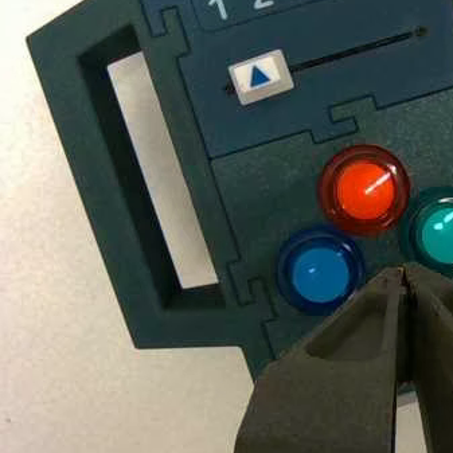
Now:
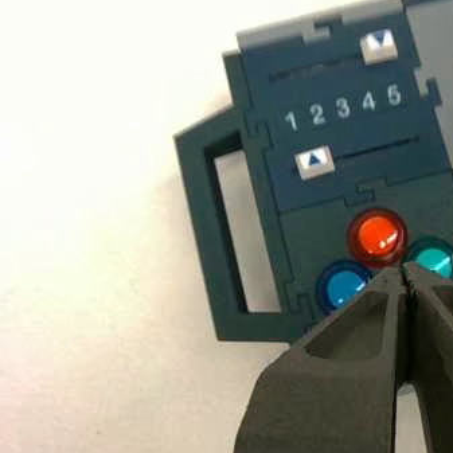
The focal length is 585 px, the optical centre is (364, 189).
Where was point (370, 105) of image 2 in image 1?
out of view
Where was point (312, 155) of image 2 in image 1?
[255, 67]
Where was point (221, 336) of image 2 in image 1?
[139, 343]
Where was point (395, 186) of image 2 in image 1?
[390, 109]
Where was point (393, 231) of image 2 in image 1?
[387, 181]
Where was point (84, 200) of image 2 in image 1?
out of view
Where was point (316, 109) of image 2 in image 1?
out of view
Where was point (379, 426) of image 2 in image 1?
on the gripper
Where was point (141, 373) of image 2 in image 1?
[53, 348]
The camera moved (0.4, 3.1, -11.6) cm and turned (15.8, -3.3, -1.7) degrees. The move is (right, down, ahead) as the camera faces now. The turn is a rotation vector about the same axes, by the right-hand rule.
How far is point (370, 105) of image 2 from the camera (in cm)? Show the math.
Match in image 1: out of view, so can't triangulate
Estimated depth: about 33.0 cm
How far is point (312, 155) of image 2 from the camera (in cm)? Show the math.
Match in image 1: (255, 67)
Lens distortion: small
Without the rotation = (255, 67) rotated by (-15.8, 3.3, 1.7) degrees = (293, 228)
Parallax in y = 228 - 155 = 73 px
Pixels from centre = 228 - 189 = 39 px
Depth = (focal length * move down - pixels from centre * move ahead) / parallax = (585 * 3.1 - 39 * (-11.6)) / 73 = (1813.5 - (-452.4)) / 73 = 2265.9 / 73 = 31.0 cm
